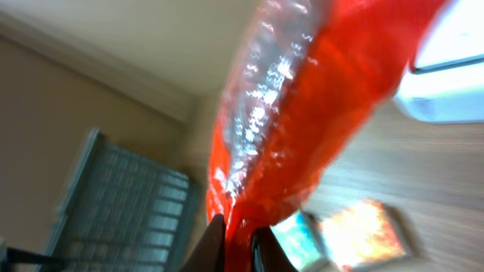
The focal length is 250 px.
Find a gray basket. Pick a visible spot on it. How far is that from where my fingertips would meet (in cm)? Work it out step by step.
Where the fingertips would meet: pixel (239, 225), depth ≈ 9.5 cm
Gray basket: pixel (122, 231), depth ≈ 50.9 cm
Ahead = object depth - fingertip depth = 50.9 - 9.5 = 41.4 cm
Right of the fingertips ≈ -24.5 cm
Down from the fingertips ≈ 16.6 cm
Straight-line distance = sqrt(ahead^2 + right^2 + down^2) = sqrt(41.4^2 + (-24.5)^2 + 16.6^2) = 50.9 cm
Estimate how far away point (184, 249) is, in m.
0.594
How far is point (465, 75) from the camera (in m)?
0.196
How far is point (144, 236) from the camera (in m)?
0.536
